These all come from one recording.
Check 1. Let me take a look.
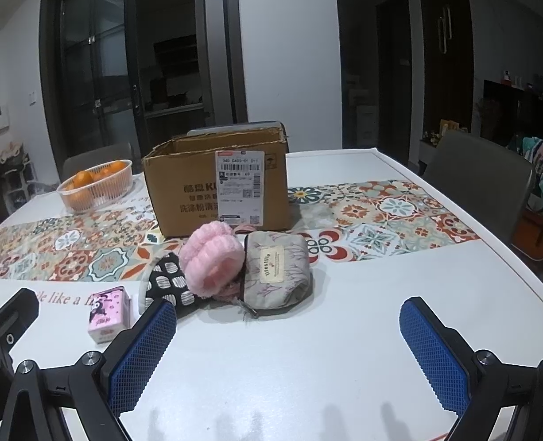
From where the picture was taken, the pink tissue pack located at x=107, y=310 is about eleven inches away.
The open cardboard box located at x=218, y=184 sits sixteen inches from the camera.
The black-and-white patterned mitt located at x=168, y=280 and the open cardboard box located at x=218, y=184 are seven inches apart.
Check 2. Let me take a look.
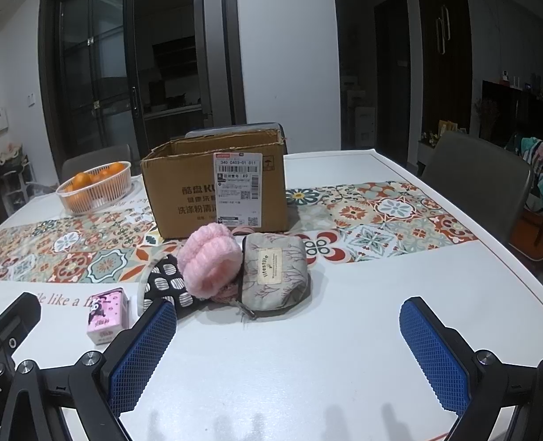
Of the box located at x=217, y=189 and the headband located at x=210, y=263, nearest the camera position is the headband.
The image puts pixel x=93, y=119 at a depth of sixty-three inches.
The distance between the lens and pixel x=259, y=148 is fifteen inches.
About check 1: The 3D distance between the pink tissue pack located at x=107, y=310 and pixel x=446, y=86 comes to one hundred twenty inches.
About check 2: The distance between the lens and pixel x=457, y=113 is eighty-eight inches.
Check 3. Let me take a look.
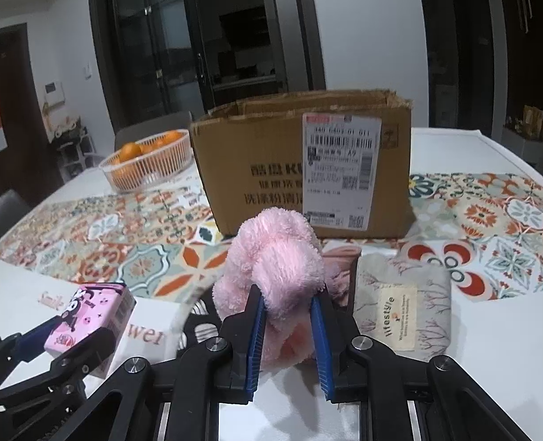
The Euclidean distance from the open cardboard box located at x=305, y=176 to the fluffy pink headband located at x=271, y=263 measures seven inches.
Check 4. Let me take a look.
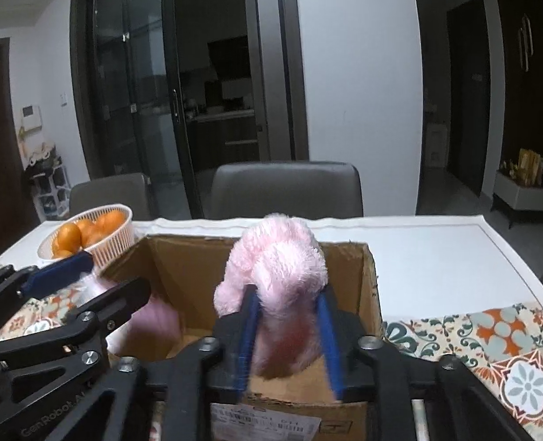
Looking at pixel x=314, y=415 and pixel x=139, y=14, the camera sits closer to pixel x=314, y=415.
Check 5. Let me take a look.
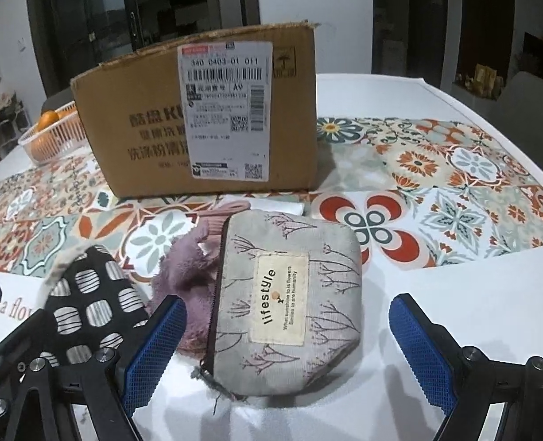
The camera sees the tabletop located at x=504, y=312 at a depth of five inches.
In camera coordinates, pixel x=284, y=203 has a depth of nine inches.
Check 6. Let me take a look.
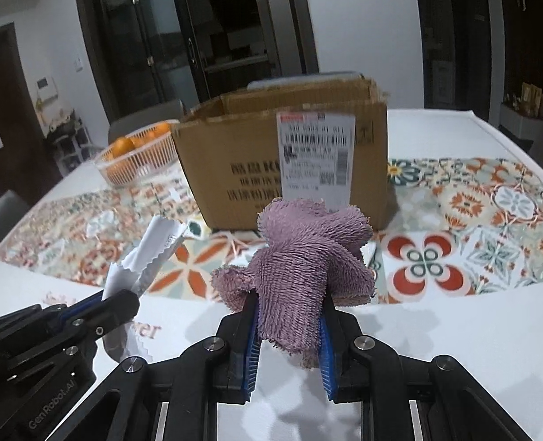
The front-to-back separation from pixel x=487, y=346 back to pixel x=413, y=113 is seventeen inches.
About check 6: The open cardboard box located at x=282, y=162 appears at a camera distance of eleven inches.
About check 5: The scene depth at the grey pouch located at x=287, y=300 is five inches.
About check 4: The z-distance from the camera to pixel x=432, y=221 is twenty inches.
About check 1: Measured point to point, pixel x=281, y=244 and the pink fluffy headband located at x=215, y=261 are four inches apart.
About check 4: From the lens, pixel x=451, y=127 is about one hundred seven inches away.
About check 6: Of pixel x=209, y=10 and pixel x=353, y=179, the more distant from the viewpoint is pixel x=209, y=10.
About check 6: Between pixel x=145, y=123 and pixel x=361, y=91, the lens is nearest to pixel x=361, y=91.
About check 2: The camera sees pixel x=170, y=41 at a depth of one hundred sixteen inches.
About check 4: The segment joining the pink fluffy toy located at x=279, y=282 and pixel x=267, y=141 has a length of sixty-one inches.
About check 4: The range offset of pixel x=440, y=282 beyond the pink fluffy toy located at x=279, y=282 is ten inches.
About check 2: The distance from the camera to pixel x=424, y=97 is eighty-six inches.
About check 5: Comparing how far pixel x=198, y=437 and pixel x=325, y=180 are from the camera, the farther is pixel x=325, y=180.
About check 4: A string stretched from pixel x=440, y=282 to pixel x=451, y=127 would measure one hundred thirty-one inches.
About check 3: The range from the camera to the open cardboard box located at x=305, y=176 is eleven inches.
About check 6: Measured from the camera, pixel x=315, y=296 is four inches away.
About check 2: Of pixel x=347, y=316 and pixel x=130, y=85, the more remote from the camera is pixel x=130, y=85.
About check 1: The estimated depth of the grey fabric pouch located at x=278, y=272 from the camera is twelve inches.
